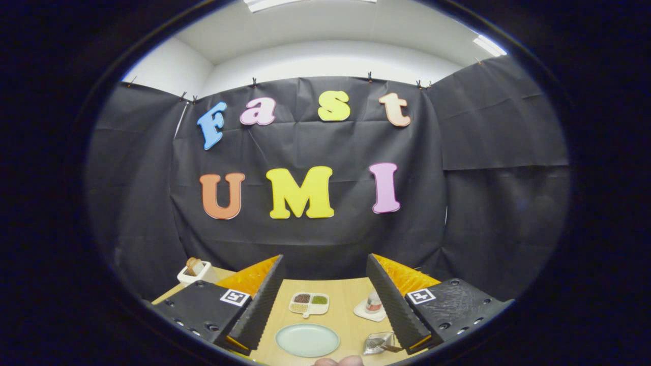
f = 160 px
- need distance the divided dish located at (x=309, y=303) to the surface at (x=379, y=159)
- Roughly 93.7 cm.
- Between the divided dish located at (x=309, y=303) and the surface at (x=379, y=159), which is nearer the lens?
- The divided dish located at (x=309, y=303).
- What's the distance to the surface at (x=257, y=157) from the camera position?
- Roughly 89.5 cm.
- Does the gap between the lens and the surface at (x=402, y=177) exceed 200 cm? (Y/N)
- N.
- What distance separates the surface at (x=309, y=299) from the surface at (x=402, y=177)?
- Roughly 89.7 cm.
